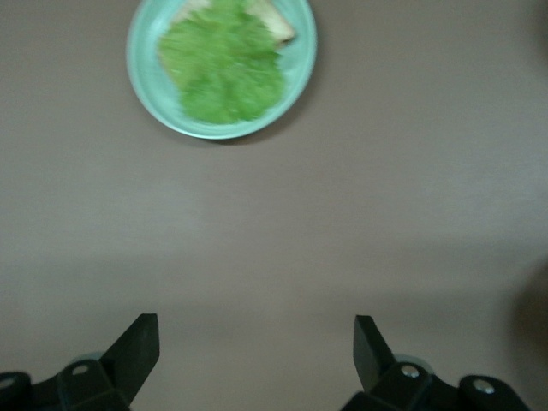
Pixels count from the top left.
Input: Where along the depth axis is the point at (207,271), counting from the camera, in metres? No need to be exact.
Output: 0.36
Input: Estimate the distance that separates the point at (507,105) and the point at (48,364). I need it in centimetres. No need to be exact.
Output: 57
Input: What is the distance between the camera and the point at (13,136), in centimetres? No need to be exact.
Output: 40
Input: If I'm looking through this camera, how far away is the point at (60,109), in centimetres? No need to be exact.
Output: 39
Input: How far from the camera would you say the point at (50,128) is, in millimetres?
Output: 390
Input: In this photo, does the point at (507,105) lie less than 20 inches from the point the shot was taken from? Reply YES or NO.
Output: YES
